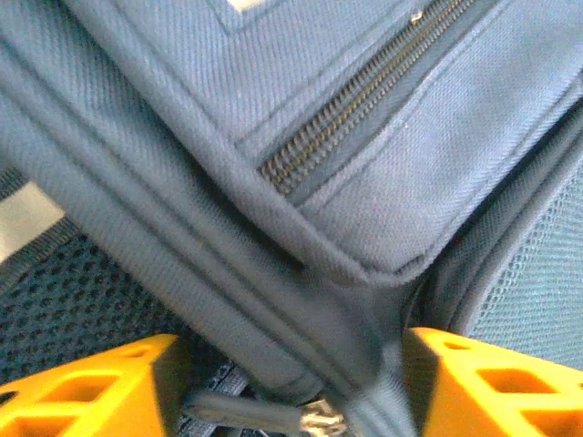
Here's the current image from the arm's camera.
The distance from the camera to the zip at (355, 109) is 8 cm.
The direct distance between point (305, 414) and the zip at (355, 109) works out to 7 cm.
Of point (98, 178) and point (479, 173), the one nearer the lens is point (98, 178).
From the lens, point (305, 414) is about 9 cm away.
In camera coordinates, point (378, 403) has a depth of 9 cm.
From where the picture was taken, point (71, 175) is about 6 cm away.
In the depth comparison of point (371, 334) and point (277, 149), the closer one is point (277, 149).
